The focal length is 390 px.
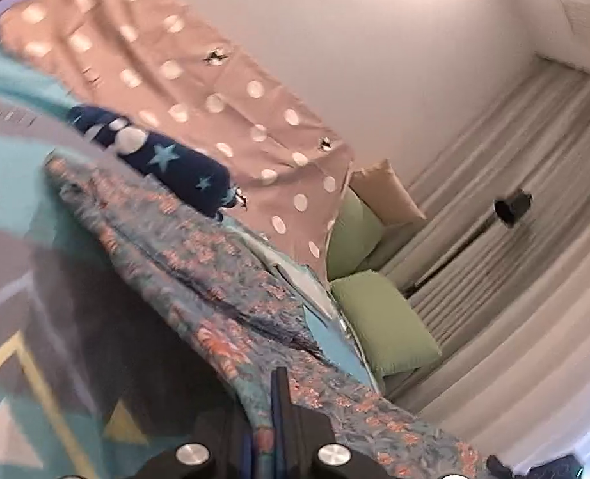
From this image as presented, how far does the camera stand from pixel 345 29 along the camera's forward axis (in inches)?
61.42

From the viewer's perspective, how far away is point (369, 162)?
196.1 centimetres

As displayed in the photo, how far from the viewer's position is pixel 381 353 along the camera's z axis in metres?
1.381

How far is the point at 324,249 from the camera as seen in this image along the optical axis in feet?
5.359

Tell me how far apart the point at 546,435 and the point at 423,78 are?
170.1 centimetres

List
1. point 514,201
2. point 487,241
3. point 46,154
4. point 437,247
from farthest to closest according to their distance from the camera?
point 437,247 → point 487,241 → point 514,201 → point 46,154

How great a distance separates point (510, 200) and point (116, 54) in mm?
1551

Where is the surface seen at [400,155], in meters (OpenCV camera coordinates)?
(0.565, -0.453, 2.014)

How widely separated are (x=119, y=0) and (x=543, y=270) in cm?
192.6

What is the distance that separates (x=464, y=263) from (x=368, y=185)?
22.61 inches

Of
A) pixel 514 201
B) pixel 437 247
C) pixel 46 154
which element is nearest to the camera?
pixel 46 154

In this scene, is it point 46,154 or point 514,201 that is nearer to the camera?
point 46,154

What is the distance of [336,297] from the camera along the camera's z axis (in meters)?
1.688

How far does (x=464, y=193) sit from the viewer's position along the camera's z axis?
6.165 feet

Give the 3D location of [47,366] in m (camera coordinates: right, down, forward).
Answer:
(-0.164, 0.083, 0.215)

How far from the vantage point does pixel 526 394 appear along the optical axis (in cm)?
125.7

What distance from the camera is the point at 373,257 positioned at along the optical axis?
2.019 metres

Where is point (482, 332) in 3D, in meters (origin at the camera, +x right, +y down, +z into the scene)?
(0.800, 0.374, 1.500)

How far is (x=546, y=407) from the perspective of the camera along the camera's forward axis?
117.7cm

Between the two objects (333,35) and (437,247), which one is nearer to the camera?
(333,35)

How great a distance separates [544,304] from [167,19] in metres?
1.801

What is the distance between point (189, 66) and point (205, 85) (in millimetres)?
92

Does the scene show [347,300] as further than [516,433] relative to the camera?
Yes
